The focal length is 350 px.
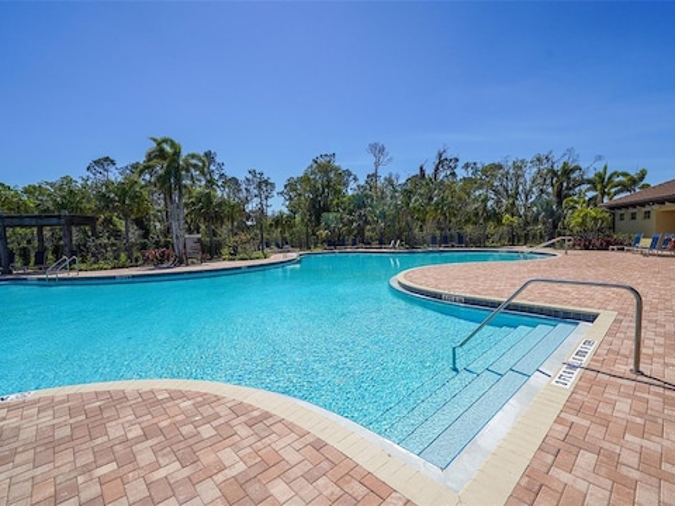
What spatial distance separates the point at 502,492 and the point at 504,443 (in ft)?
1.50

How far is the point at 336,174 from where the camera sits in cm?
3301

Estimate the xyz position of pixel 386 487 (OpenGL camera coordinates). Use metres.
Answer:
(0.28, -1.32, -1.96)

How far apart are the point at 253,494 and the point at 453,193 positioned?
27.7 m

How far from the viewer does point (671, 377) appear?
9.63ft

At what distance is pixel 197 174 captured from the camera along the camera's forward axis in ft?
62.0

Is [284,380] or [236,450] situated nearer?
[236,450]

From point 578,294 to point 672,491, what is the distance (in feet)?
19.8

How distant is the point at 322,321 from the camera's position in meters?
7.41

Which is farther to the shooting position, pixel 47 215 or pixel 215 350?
pixel 47 215

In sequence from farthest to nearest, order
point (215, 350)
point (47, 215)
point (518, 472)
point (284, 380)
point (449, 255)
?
point (449, 255), point (47, 215), point (215, 350), point (284, 380), point (518, 472)

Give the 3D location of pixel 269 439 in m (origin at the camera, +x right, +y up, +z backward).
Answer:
(-0.47, -1.33, -2.55)

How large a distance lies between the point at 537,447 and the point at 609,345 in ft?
8.58

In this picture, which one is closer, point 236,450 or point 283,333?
point 236,450

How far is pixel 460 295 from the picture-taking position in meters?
7.43

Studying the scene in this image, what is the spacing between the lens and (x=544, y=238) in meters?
24.2

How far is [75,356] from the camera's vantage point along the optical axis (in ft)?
20.2

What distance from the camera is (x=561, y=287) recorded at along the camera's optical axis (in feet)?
25.0

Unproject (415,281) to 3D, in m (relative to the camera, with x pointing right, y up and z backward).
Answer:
(2.24, -0.81, -9.68)

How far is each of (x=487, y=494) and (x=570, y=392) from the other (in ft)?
5.05

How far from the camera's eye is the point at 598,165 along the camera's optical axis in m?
26.4

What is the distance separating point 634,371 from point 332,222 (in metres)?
26.4

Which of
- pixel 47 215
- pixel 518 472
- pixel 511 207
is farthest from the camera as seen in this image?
pixel 511 207
